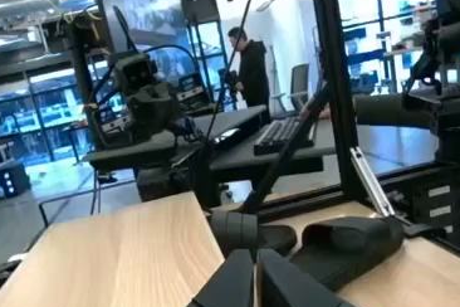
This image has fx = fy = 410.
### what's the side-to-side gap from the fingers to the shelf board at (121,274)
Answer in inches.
Approximately 3.4 in left.

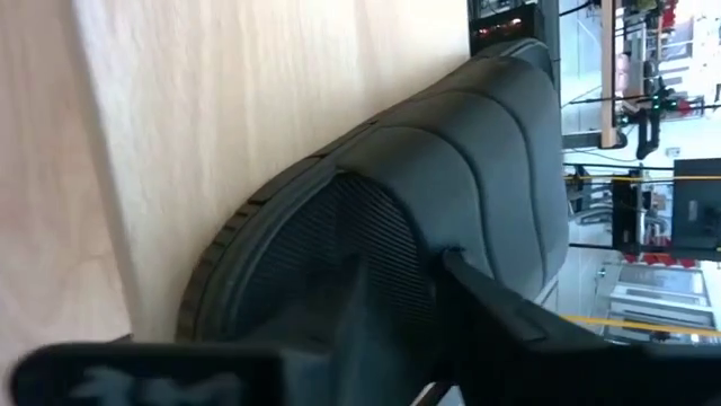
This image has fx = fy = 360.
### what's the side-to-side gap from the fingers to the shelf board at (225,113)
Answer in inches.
Approximately 1.9 in left.

